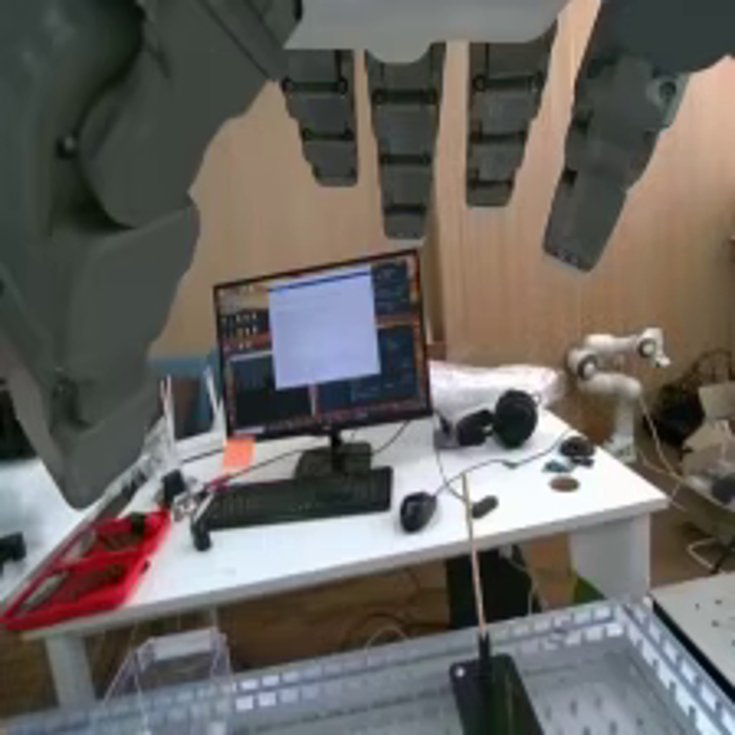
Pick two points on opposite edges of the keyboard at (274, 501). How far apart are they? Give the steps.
Real span ≈ 43.9 cm
Edges: (203, 509), (389, 489)
Apparent span = sqrt((389 - 203)^2 + (509 - 489)^2) = 187 px
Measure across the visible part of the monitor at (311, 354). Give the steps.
Real span ≈ 52.0 cm
Edges: (224, 363), (423, 343)
Apparent span = sqrt((423 - 224)^2 + (363 - 343)^2) = 200 px
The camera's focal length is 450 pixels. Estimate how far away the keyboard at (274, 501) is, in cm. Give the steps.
Distance from the camera = focal length * real span / apparent span = 450 * 43.9 / 187 = 105.6 cm
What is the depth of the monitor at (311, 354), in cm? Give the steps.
Distance from the camera = focal length * real span / apparent span = 450 * 52.0 / 200 = 117.0 cm
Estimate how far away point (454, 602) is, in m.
1.177
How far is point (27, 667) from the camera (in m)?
1.918
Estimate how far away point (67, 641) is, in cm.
79.1
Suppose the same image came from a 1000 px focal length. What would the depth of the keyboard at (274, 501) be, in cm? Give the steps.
Distance from the camera = focal length * real span / apparent span = 1000 * 43.9 / 187 = 234.8 cm
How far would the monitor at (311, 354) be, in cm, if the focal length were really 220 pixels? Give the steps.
Distance from the camera = focal length * real span / apparent span = 220 * 52.0 / 200 = 57.2 cm
